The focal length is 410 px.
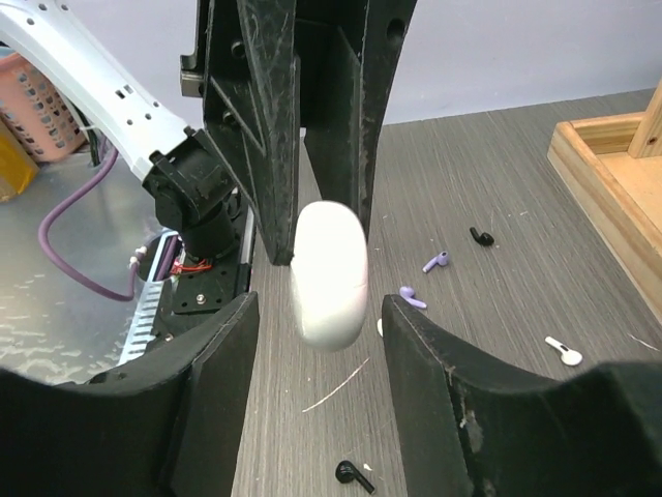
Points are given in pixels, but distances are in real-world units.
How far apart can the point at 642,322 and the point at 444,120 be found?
0.403m

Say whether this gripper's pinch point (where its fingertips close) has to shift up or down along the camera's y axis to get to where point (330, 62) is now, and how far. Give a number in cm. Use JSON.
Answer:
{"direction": "up", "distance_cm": 9.4}

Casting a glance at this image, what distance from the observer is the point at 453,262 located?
1.482 ft

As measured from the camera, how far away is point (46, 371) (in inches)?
16.75

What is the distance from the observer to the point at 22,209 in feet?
2.099

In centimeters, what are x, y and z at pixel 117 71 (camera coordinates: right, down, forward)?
(-19.7, -17.2, 38.2)

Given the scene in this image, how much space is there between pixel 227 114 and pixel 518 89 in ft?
2.206

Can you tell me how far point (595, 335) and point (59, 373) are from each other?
53.3 centimetres

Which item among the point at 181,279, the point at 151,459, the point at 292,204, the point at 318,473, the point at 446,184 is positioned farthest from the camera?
the point at 446,184

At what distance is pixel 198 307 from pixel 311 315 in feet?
1.171

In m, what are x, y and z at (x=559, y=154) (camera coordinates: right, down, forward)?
(0.300, -0.126, 0.517)

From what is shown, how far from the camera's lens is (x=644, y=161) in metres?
0.512

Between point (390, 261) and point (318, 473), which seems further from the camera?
point (390, 261)

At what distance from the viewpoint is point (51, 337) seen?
17.98 inches

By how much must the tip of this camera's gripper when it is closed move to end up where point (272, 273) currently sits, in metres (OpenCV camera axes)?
(-0.060, 0.006, 0.329)

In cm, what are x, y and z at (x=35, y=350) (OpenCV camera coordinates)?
(-32.2, 10.8, 44.7)

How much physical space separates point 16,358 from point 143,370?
1.584 ft

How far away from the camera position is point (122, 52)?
631mm

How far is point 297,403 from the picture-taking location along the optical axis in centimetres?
36.8

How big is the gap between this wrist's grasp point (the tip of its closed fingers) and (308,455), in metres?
0.239

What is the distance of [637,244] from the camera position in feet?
1.271

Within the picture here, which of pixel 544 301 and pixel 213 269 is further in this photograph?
pixel 213 269

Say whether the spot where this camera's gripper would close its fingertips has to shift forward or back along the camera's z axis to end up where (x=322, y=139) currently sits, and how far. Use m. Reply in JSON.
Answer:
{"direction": "forward", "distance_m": 0.021}

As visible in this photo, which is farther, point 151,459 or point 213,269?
point 213,269

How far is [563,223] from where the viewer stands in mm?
467

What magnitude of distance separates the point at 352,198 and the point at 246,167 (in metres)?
0.048

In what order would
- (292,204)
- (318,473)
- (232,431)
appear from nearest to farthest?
(232,431)
(292,204)
(318,473)
